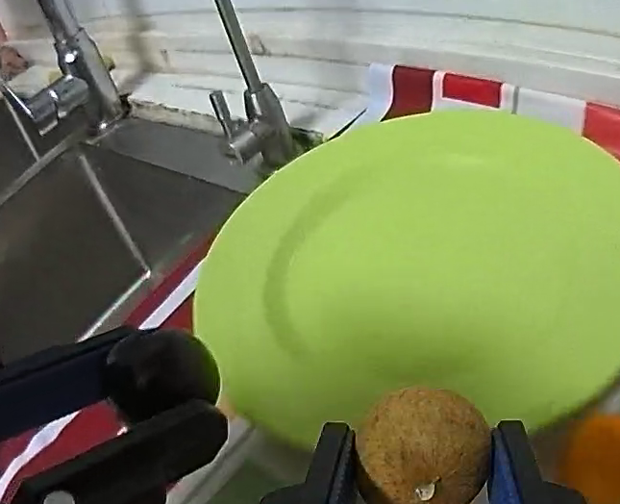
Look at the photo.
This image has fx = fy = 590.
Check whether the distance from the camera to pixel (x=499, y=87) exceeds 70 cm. No
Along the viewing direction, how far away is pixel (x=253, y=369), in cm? It's 24.7 cm away.
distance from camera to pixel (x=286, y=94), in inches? The depth is 18.3 in.
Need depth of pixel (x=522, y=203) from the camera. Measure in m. It's 0.282 m away.
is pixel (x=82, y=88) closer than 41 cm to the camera No
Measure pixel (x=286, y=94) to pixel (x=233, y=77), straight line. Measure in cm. roughly 8.4 cm
